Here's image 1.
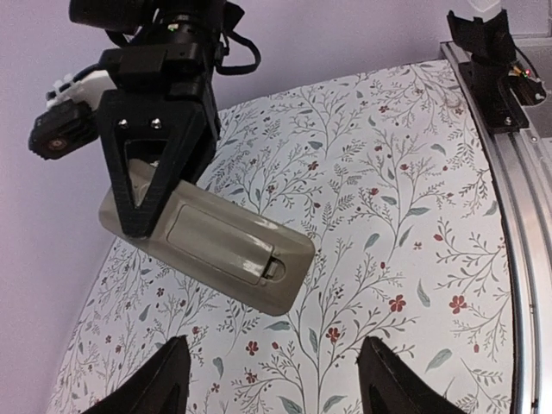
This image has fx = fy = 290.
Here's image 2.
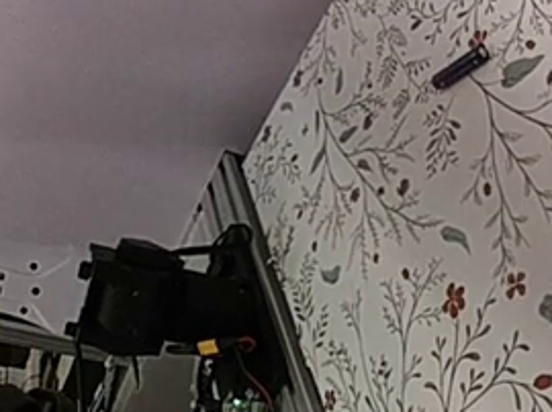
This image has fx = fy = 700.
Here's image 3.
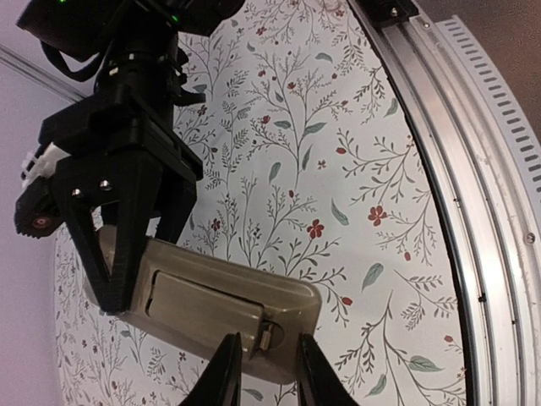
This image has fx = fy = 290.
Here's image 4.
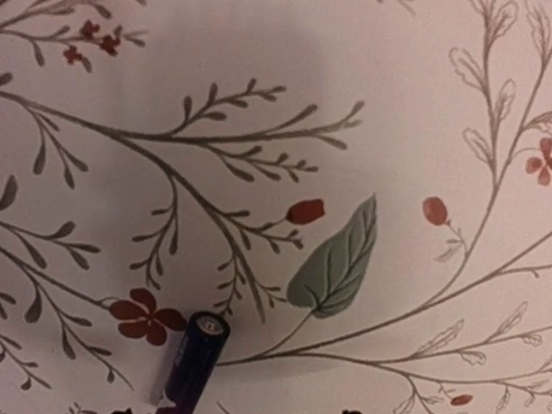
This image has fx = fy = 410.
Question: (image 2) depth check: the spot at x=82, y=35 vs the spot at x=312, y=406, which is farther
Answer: the spot at x=82, y=35

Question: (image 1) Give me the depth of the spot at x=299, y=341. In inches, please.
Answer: 11.5 inches

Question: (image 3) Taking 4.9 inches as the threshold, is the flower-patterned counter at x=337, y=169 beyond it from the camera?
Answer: yep

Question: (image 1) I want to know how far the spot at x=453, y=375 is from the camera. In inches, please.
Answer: 7.8 inches

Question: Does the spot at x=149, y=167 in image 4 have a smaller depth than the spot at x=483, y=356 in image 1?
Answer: yep

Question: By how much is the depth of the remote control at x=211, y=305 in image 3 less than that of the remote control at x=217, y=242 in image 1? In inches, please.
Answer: 1.4 inches

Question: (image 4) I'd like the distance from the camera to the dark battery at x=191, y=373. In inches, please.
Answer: 3.8 inches

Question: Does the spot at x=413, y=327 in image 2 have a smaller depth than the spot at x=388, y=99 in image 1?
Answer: yep

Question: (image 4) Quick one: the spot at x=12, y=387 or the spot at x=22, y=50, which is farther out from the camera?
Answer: the spot at x=12, y=387

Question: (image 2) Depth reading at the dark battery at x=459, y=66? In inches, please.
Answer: 16.3 inches

